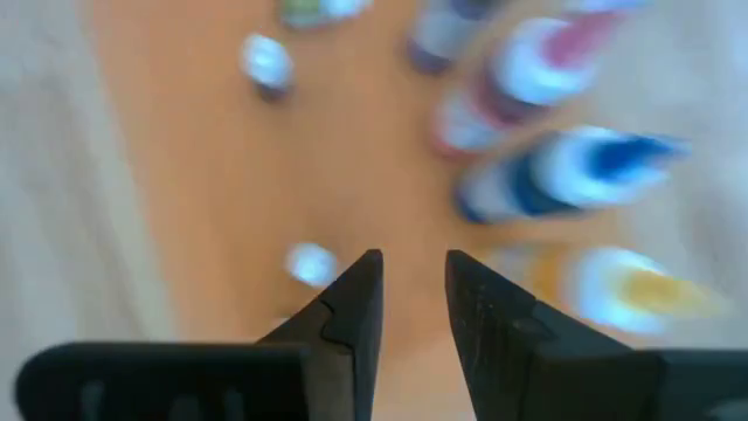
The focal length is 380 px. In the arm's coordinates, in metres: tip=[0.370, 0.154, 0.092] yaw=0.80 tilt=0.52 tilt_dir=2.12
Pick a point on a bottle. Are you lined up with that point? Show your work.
Bottle: at (590, 167)
Going straight down, the gripper lands at: (366, 270)
Offset right in the image ≈ 0.066 m
Offset up in the image ≈ 0.036 m
Image right, in the arm's axes = (cos(yaw), sin(yaw)) = (cos(0.80), sin(0.80)) = (0.697, 0.717)
Image up, in the arm's axes = (-sin(yaw), cos(yaw)) = (-0.717, 0.697)
Move = offset right × image right + offset up × image up = 0.066 × (0.697, 0.717) + 0.036 × (-0.717, 0.697) = (0.020, 0.072) m
Target = tip + move = (0.370, 0.154) + (0.020, 0.072) = (0.390, 0.226) m
Length of the move = √(0.020² + 0.072²) = 0.075 m
Lined up (within 0.02 m)? 0.075 ≥ 0.02, so no
